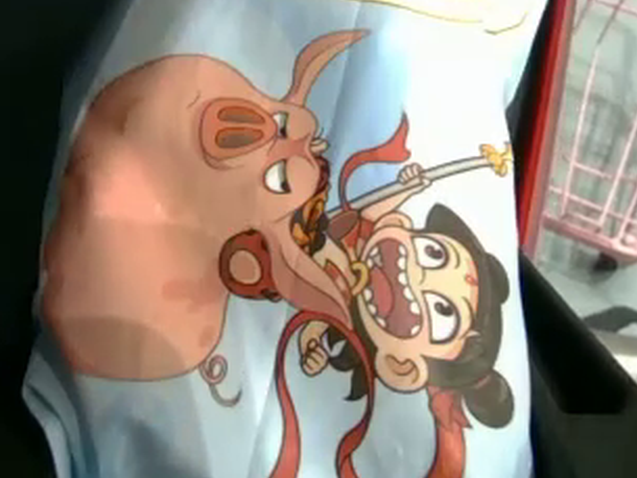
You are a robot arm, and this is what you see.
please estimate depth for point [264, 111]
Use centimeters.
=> It's roughly 10.5 centimeters from the lens.
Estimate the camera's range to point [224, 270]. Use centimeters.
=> About 9.7 centimeters.
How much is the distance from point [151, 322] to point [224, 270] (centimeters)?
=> About 1.3 centimeters.
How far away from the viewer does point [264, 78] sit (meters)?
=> 0.107 meters, roughly.
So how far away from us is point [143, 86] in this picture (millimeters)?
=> Around 105 millimeters.
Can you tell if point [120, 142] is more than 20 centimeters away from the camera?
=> No
